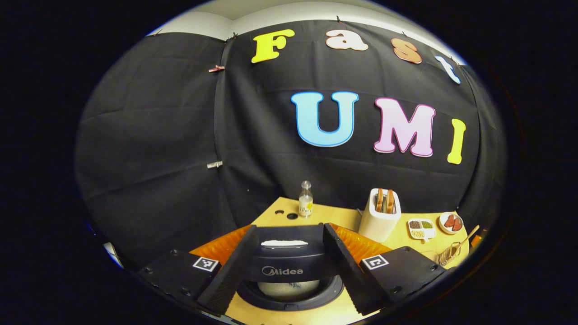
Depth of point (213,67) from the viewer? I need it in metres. 0.664m
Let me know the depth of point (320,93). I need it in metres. 0.627m
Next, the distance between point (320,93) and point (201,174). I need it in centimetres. 83.1cm
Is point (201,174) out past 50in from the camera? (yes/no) No
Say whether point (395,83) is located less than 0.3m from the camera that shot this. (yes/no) No
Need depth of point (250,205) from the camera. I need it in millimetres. 925mm
